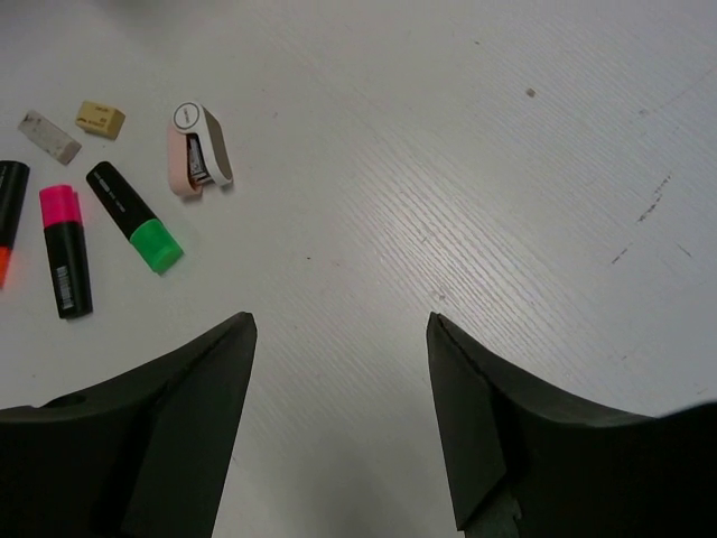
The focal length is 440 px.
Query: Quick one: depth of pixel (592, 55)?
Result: Its depth is about 304mm.
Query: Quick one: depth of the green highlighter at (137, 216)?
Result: Its depth is about 325mm.
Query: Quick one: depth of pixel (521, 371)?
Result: Its depth is about 96mm.
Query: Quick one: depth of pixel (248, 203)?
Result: Its depth is about 328mm.
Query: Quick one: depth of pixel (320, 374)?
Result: Its depth is about 297mm.
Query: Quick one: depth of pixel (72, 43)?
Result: Its depth is about 384mm.
